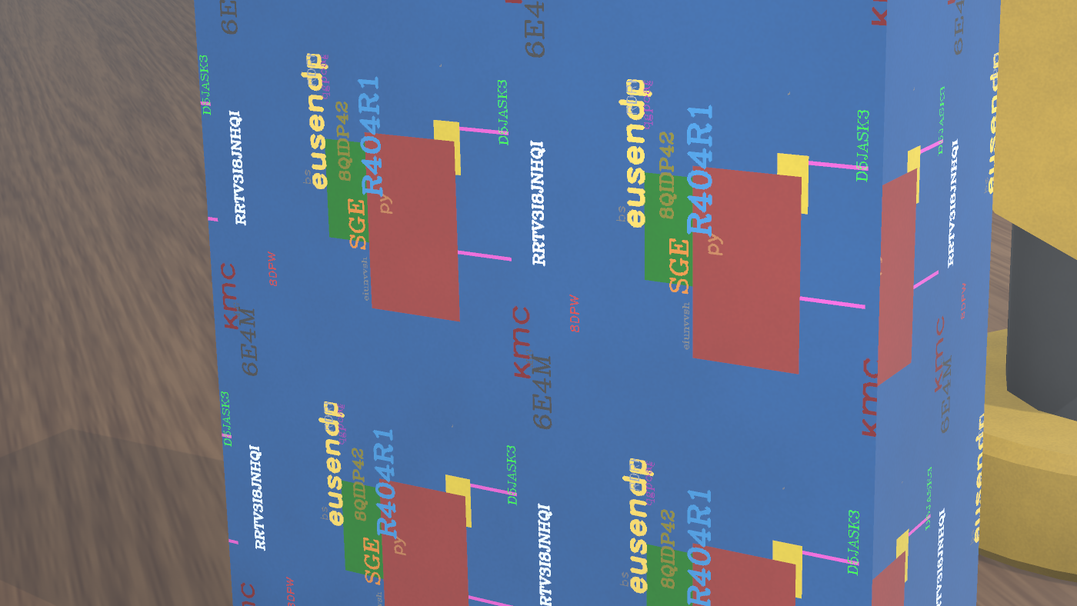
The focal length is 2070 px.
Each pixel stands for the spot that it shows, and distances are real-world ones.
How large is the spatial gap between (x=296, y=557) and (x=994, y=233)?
51.5cm

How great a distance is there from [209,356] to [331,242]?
1.055 ft

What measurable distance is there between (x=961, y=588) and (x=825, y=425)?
0.072m

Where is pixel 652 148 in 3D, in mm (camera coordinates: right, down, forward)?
(22, -30, 398)

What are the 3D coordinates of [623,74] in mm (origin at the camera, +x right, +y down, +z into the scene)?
(16, -44, 398)

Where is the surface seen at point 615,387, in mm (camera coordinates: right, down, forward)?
(16, 17, 416)

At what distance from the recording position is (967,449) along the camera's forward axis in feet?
1.425

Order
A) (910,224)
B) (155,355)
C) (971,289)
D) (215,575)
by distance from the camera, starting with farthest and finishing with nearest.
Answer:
(155,355)
(215,575)
(971,289)
(910,224)

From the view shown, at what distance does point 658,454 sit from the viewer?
41.4cm

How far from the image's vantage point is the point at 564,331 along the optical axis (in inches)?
16.50

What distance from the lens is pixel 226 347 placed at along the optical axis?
469 mm

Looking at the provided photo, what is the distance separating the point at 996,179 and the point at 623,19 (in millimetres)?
174

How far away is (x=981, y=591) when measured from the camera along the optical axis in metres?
0.540

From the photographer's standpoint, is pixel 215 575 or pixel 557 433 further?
pixel 215 575

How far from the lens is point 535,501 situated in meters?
0.433

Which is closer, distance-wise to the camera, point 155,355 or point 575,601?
point 575,601

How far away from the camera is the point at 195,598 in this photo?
546mm

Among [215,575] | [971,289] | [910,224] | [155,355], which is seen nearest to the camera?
[910,224]

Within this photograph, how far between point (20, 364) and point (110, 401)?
0.062m

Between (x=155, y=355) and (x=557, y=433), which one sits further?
(x=155, y=355)

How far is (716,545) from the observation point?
0.412 meters

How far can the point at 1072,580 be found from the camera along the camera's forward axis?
54.4 centimetres

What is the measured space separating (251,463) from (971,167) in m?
0.175
